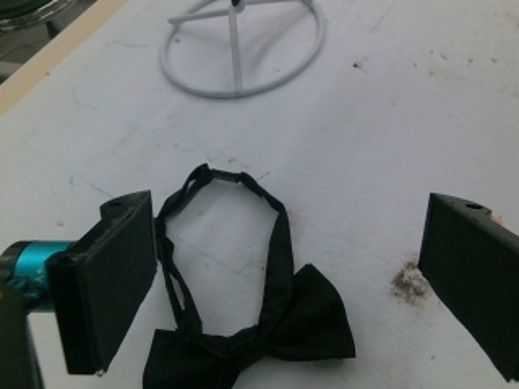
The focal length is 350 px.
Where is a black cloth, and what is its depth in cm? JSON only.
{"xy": [302, 329], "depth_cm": 15.8}
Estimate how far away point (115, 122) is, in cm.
26.3
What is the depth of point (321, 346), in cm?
15.7
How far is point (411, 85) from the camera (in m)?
0.230
